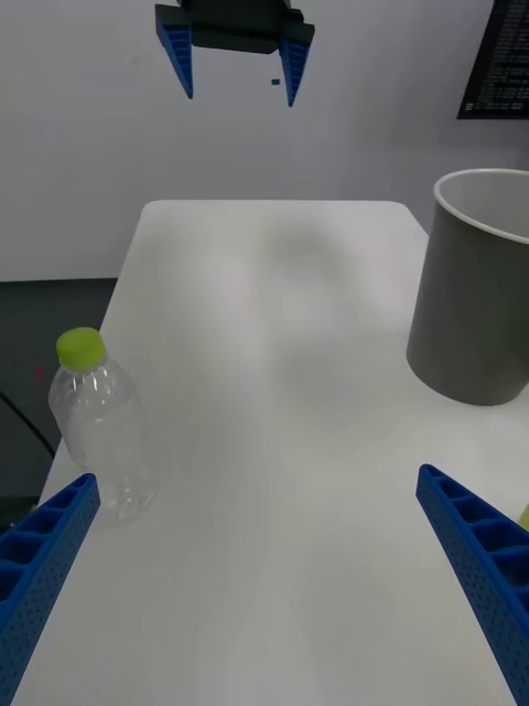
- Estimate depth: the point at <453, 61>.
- Its depth is about 156.9 centimetres.
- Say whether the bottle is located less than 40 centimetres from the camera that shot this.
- Yes
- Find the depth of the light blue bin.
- This photo doesn't show any light blue bin.
